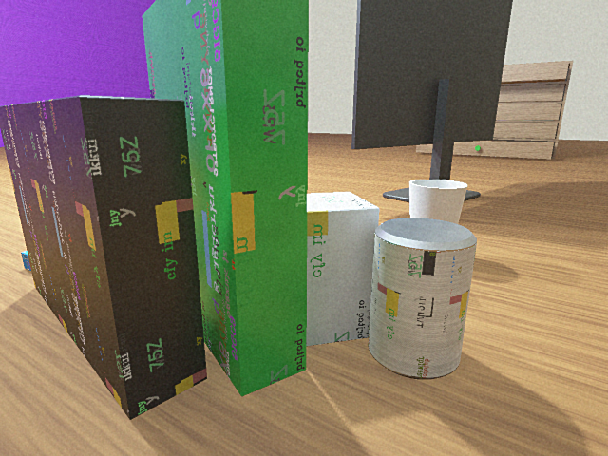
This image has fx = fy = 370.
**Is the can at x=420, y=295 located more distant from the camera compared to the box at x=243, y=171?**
Yes.

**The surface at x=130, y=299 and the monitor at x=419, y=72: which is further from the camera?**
The more distant is the monitor at x=419, y=72.

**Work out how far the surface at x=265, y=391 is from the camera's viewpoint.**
26.9 centimetres.

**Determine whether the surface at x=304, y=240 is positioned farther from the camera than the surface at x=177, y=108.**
Yes.

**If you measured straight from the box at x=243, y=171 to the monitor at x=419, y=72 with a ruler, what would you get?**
It's about 71.7 centimetres.

